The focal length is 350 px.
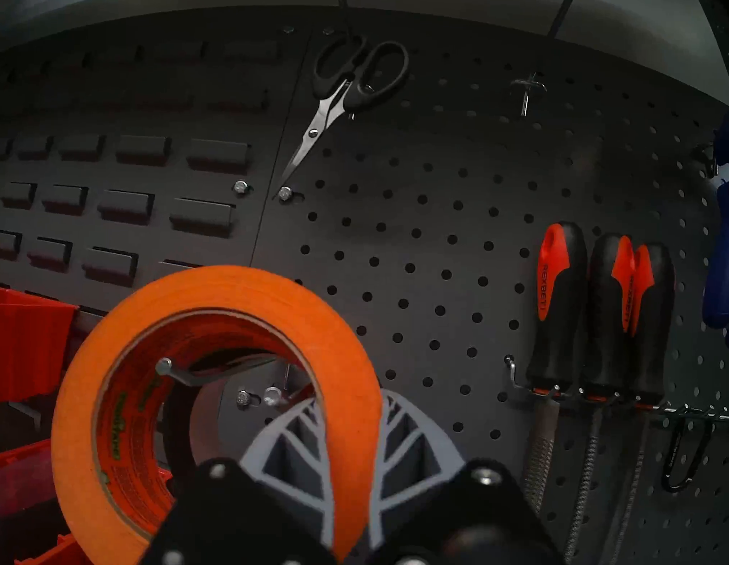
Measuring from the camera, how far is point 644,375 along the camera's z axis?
193 millimetres

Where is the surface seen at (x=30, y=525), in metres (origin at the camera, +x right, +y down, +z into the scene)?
(-0.200, 0.143, 0.146)

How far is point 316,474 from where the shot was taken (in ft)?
0.25

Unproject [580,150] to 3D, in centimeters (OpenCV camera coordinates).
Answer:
(16.3, -10.0, 25.3)

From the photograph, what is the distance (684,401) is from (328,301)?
0.890 ft

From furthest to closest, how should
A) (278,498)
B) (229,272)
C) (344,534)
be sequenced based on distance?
(229,272)
(344,534)
(278,498)

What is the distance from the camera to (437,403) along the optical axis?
230 millimetres

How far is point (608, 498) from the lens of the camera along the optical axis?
20.7cm

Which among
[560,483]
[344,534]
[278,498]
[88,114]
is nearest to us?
[278,498]

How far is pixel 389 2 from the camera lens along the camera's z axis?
419 mm

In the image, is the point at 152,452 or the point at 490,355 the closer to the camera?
the point at 152,452

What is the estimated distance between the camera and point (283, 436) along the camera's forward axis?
0.289ft

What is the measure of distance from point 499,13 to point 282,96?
1.097 feet

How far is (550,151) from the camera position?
0.25 m

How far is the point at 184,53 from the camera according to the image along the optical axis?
0.29m

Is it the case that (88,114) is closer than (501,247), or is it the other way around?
(501,247)

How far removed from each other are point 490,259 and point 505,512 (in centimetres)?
20.0

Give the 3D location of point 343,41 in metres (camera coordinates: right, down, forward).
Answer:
(-0.013, -0.159, 0.222)

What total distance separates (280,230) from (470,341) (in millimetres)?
156

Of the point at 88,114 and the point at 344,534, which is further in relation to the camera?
the point at 88,114

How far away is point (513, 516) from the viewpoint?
6.1 centimetres

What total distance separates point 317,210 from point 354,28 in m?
0.17

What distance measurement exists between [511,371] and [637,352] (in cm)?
7.9
